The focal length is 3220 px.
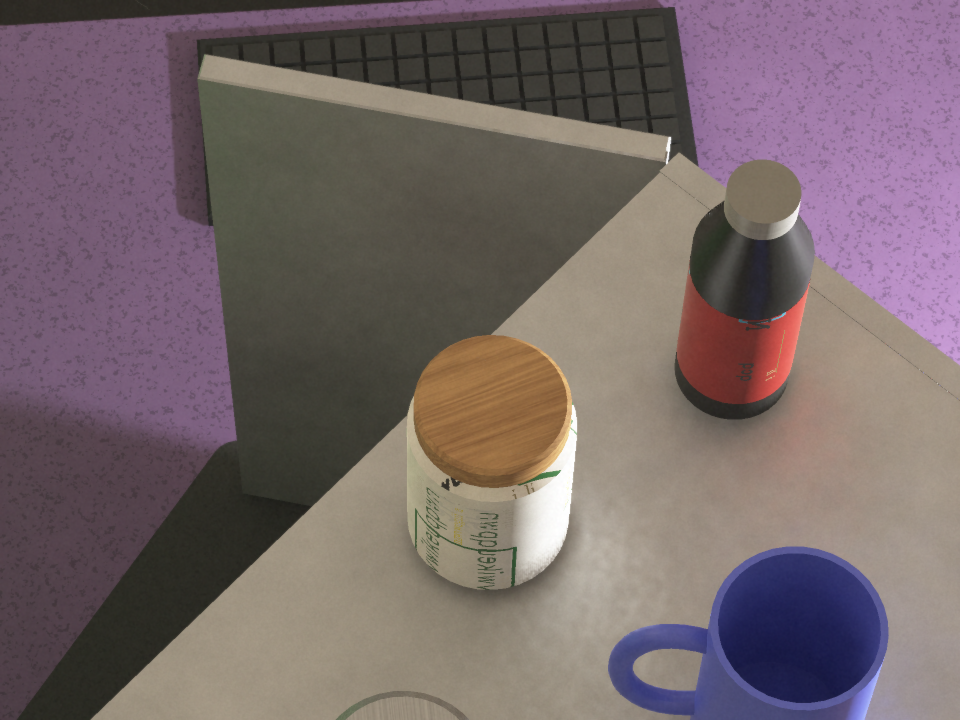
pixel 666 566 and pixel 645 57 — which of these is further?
pixel 645 57

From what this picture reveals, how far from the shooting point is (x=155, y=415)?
1895 millimetres

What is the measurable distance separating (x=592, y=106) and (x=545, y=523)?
27.62 inches

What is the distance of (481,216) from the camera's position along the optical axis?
1542 mm

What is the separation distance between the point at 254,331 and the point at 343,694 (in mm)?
388

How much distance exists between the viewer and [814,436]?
4.595 feet

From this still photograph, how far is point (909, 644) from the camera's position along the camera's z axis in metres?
1.355

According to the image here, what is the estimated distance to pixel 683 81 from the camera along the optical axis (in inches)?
78.60

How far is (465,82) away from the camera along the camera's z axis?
199.0 centimetres

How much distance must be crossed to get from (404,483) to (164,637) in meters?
0.476

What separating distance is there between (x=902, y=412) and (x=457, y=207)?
0.836ft

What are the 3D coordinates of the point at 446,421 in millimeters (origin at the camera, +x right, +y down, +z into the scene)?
(-13, 24, 1276)

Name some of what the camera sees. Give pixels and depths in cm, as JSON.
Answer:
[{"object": "bottle", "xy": [745, 294], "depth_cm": 131.0}]

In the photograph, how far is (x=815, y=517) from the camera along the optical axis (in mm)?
1382

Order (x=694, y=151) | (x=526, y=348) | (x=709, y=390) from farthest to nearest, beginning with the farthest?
(x=694, y=151), (x=709, y=390), (x=526, y=348)

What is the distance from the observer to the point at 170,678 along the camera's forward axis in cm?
134.1

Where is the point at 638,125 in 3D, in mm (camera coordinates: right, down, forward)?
(97, -144, 1977)

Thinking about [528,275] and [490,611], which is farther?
[528,275]
